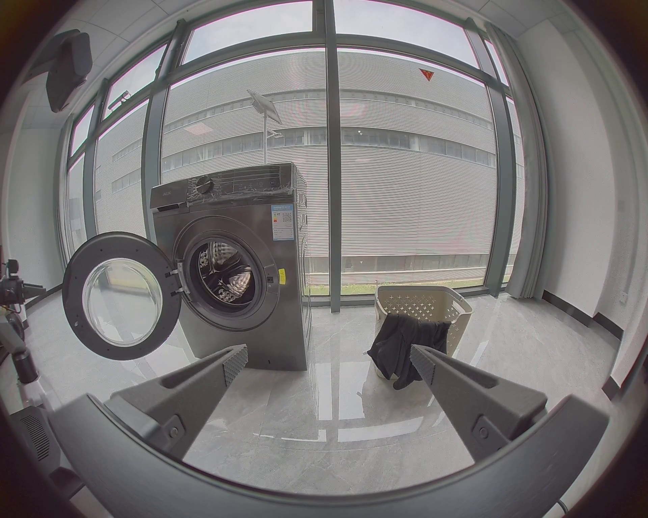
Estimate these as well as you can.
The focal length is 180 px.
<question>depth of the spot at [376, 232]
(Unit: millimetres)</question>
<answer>1193 millimetres.</answer>
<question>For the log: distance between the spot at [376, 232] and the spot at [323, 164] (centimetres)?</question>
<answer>58.3 centimetres.</answer>
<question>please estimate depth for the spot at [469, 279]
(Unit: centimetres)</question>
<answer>131.7 centimetres.</answer>
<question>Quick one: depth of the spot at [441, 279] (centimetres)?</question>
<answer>131.0 centimetres.</answer>
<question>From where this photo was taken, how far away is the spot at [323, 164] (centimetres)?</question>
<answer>103.9 centimetres.</answer>
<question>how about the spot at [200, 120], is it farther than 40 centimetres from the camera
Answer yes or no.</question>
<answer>Yes.</answer>
